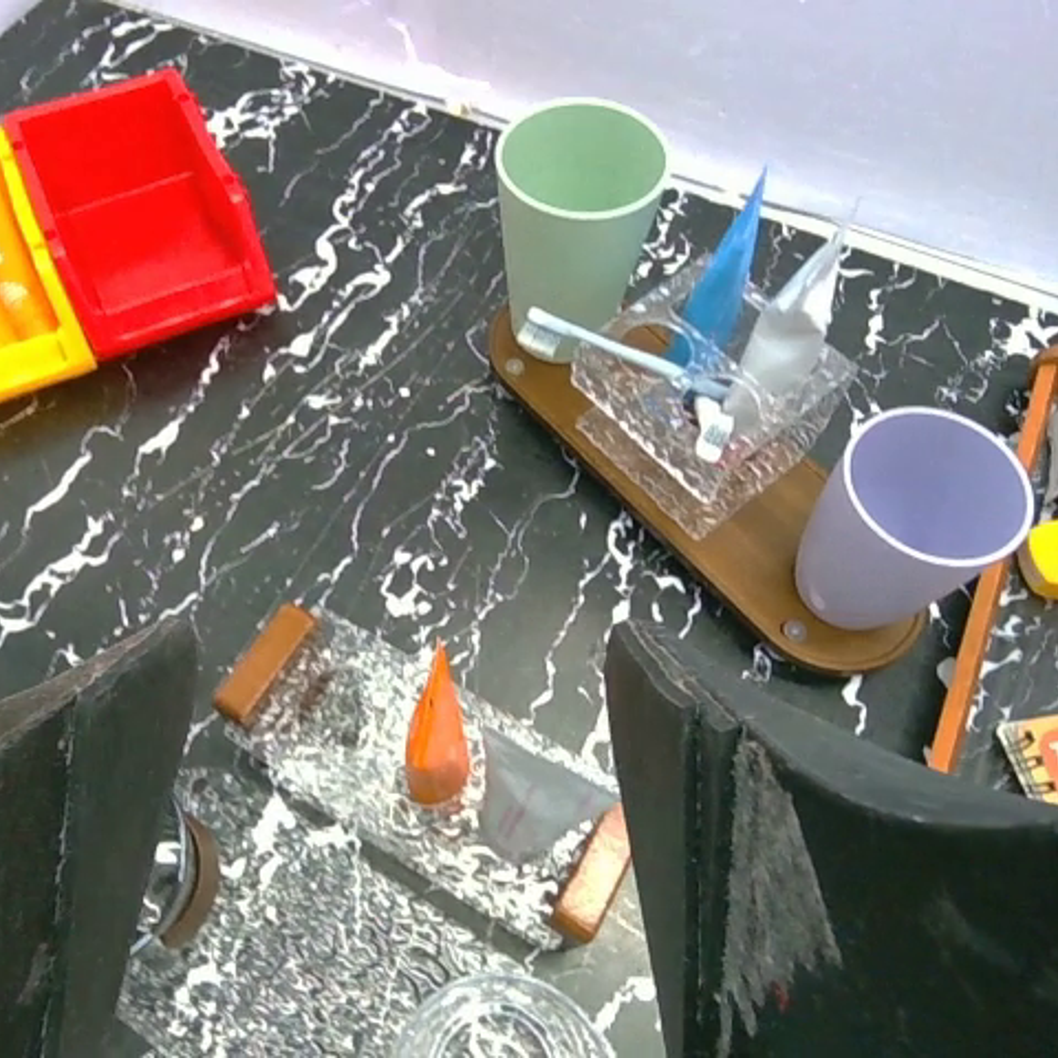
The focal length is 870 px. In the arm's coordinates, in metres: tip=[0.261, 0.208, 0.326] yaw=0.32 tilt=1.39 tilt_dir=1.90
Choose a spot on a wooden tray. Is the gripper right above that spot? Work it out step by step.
Wooden tray: pixel (746, 556)
Going straight down, the gripper lands at: (453, 864)
Gap right in the image: about 0.159 m
Gap up in the image: about 0.159 m
Image right, in the arm's axes = (cos(yaw), sin(yaw)) = (cos(0.32), sin(0.32)) = (0.949, 0.315)
Image up, in the arm's axes = (-sin(yaw), cos(yaw)) = (-0.315, 0.949)
Move = gap right * image right + gap up * image up = 0.159 * (0.949, 0.315) + 0.159 * (-0.315, 0.949) = (0.101, 0.201) m
New position = tip + move = (0.261, 0.208) + (0.101, 0.201) = (0.362, 0.409) m
Length of the move = sqrt(0.101^2 + 0.201^2) = 0.225 m
Lined up (within 0.02 m)? 0.225 >= 0.02, so no
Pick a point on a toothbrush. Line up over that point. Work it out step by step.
Toothbrush: pixel (545, 329)
Going straight down, the gripper lands at: (453, 864)
Gap right in the image: about 0.048 m
Gap up in the image: about 0.212 m
Image right, in the arm's axes = (cos(yaw), sin(yaw)) = (cos(0.32), sin(0.32)) = (0.949, 0.315)
Image up, in the arm's axes = (-sin(yaw), cos(yaw)) = (-0.315, 0.949)
Move = gap right * image right + gap up * image up = 0.048 * (0.949, 0.315) + 0.212 * (-0.315, 0.949) = (-0.021, 0.216) m
New position = tip + move = (0.261, 0.208) + (-0.021, 0.216) = (0.240, 0.424) m
Length of the move = sqrt((-0.021)^2 + 0.216^2) = 0.217 m
Lined up to begin with (within 0.02 m)? 0.217 >= 0.02, so no
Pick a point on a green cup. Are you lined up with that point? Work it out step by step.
Green cup: pixel (580, 164)
Going straight down, the gripper lands at: (453, 864)
Gap right in the image: about 0.078 m
Gap up in the image: about 0.345 m
Image right, in the arm's axes = (cos(yaw), sin(yaw)) = (cos(0.32), sin(0.32)) = (0.949, 0.315)
Image up, in the arm's axes = (-sin(yaw), cos(yaw)) = (-0.315, 0.949)
Move = gap right * image right + gap up * image up = 0.078 * (0.949, 0.315) + 0.345 * (-0.315, 0.949) = (-0.035, 0.352) m
New position = tip + move = (0.261, 0.208) + (-0.035, 0.352) = (0.226, 0.560) m
Length of the move = sqrt((-0.035)^2 + 0.352^2) = 0.354 m
Lined up (within 0.02 m)? 0.354 >= 0.02, so no
